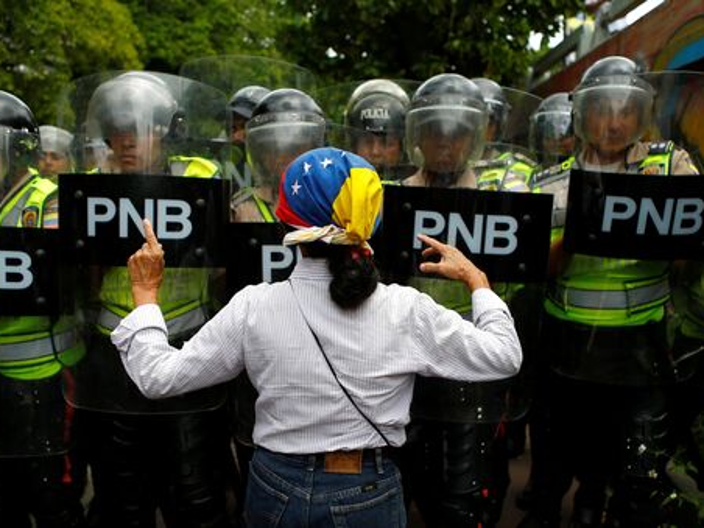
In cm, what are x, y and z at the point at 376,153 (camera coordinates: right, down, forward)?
(10, -48, 317)

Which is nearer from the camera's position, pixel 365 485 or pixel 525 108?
pixel 365 485

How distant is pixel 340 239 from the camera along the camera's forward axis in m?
1.69

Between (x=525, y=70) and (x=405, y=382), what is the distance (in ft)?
31.8

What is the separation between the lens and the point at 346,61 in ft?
35.3

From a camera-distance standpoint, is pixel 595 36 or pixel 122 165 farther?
pixel 595 36

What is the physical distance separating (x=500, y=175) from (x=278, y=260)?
0.93 m

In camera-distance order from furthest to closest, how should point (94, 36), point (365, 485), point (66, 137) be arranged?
1. point (94, 36)
2. point (66, 137)
3. point (365, 485)

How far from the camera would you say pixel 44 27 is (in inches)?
379

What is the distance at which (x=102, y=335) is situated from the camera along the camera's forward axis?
262 centimetres

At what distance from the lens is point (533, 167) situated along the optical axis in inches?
135

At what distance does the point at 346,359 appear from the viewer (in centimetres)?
176

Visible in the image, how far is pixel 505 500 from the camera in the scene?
3.93 meters

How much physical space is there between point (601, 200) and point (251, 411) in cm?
146

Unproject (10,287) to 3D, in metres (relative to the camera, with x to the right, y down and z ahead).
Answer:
(-1.17, 0.08, 2.53)

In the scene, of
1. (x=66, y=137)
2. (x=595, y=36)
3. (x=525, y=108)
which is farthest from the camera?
(x=595, y=36)

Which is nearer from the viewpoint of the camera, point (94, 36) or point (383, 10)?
point (383, 10)

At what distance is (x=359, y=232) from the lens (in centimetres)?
170

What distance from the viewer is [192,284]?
2584mm

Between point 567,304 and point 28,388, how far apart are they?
2009mm

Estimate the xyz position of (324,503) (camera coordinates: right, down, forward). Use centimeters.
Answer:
(-7, 58, 176)

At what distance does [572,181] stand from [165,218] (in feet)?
4.67

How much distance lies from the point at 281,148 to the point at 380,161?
0.73 meters
